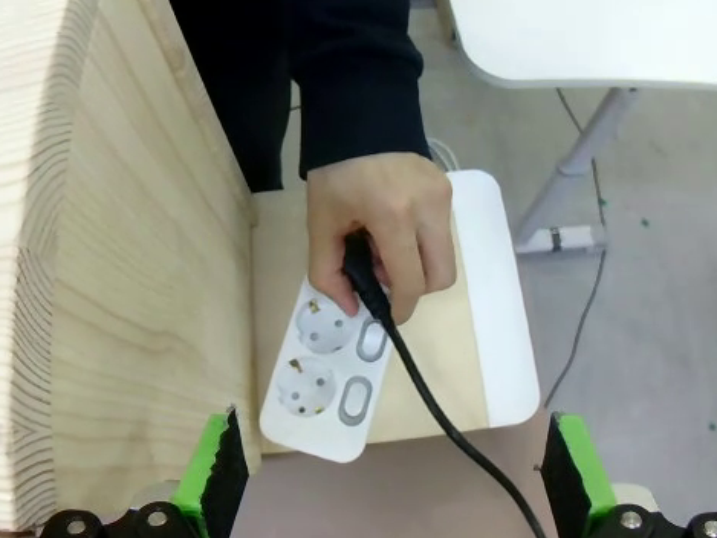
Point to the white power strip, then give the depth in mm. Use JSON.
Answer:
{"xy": [323, 375], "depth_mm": 346}

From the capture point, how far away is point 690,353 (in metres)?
1.320

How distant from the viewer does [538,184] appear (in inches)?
58.22

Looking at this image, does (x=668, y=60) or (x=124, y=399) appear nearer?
(x=124, y=399)

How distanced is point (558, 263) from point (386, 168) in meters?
1.208

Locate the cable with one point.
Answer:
[468, 444]

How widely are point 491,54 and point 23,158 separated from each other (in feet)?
1.716

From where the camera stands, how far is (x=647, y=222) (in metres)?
1.436

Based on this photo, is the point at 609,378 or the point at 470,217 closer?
the point at 470,217

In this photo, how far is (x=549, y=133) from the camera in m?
1.530

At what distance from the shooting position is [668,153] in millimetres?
1505

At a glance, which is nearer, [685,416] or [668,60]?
[668,60]

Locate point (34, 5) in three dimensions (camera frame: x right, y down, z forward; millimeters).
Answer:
(-95, -77, 129)

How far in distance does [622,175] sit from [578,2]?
1.040 metres

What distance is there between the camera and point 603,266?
55.03 inches

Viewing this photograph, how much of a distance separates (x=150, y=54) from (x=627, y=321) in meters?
1.419

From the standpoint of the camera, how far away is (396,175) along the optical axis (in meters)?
0.309

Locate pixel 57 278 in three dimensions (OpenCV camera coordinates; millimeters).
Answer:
(-75, 2, 124)

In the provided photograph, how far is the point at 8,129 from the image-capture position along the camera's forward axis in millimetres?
117
